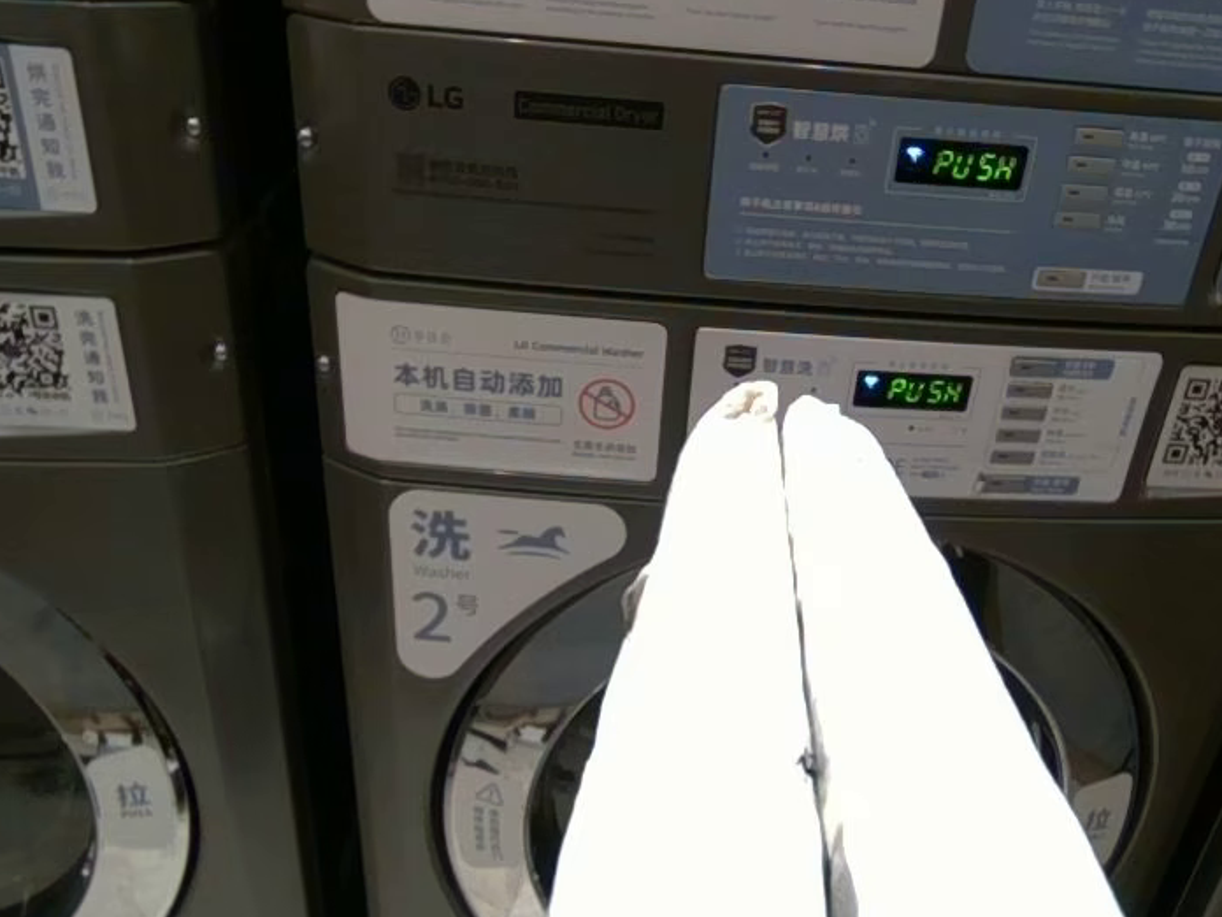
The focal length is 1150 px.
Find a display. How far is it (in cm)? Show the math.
Pixel: (941, 164)
Endpoints: (897, 159), (1026, 169)
Span in the image = √((1026 - 897)² + (169 - 159)²) = 129 px
Actual span ≈ 6.9 cm
Depth = focal length × actual span / span in the image = 1150 × 6.9 / 129 = 61.5 cm
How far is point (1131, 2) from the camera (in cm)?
55.5
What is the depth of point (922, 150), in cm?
58.9
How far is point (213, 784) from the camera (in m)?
0.843
